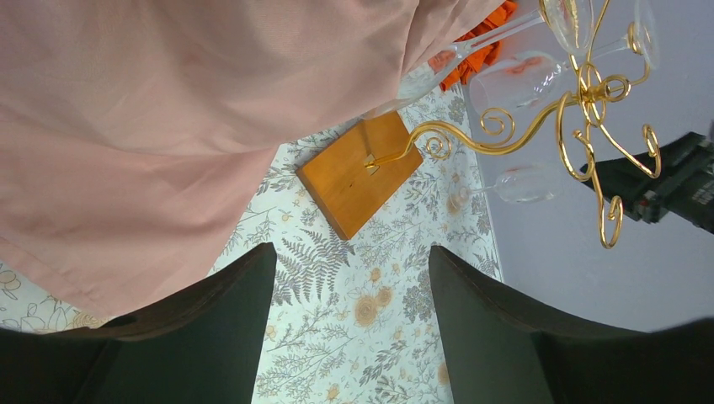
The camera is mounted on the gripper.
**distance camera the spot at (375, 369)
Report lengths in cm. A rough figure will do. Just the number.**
53

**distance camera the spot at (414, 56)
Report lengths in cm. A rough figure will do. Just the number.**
21

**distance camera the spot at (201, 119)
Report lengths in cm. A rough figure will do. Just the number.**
26

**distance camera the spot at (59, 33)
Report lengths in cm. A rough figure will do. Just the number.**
13

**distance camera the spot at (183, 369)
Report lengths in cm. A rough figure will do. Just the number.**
7

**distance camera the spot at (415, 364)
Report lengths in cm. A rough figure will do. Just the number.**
59

